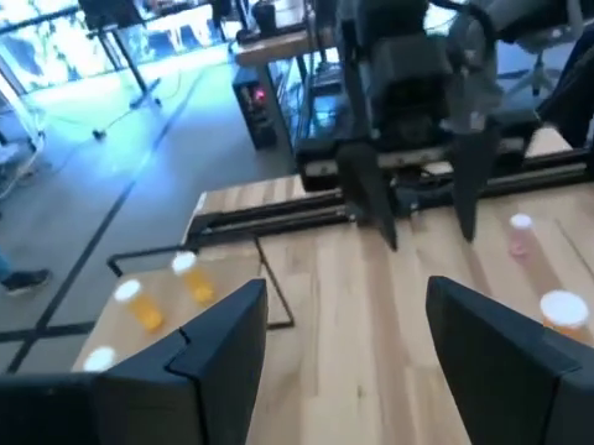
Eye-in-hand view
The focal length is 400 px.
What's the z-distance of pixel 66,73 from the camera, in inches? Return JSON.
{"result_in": 173.0}
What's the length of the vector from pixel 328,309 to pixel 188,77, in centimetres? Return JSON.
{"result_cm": 432.4}
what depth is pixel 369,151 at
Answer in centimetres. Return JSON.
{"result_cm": 30.2}
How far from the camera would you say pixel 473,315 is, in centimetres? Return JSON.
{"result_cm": 7.9}
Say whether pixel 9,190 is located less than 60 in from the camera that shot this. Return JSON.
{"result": false}
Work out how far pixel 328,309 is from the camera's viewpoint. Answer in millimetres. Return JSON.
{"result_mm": 598}
